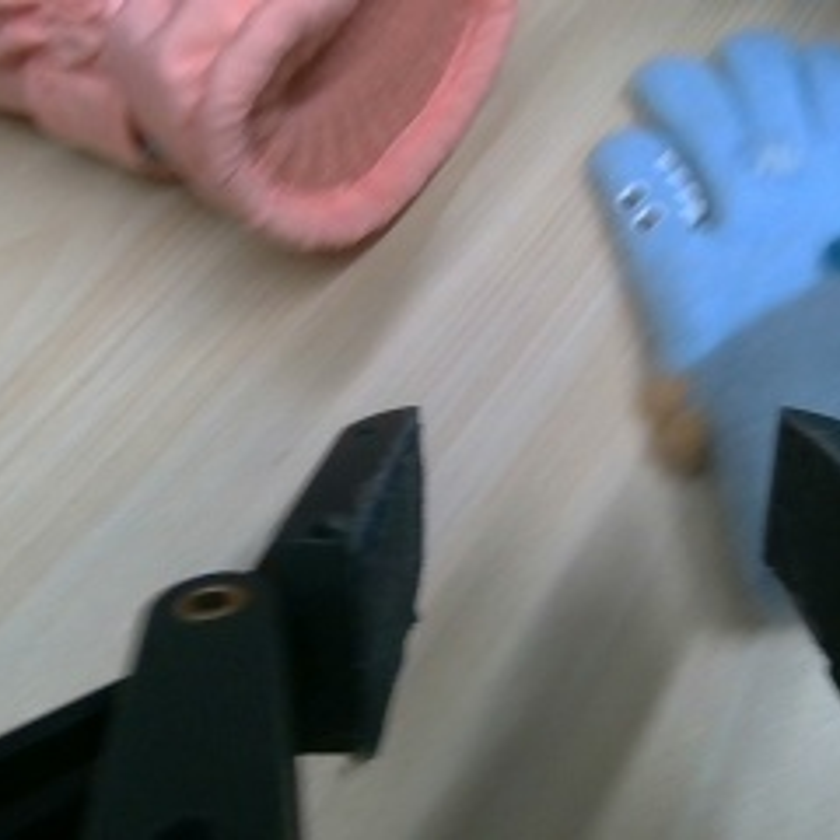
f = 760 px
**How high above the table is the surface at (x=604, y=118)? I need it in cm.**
0

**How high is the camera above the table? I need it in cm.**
13

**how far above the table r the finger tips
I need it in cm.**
2

